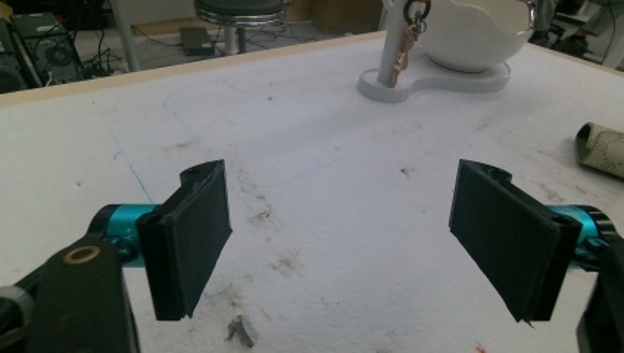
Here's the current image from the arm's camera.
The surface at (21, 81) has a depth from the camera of 44.9 in.
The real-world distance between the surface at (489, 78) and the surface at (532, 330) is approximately 12.9 in.
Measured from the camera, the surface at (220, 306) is 6.0 in away.
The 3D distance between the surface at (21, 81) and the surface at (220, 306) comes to 57.5 in.
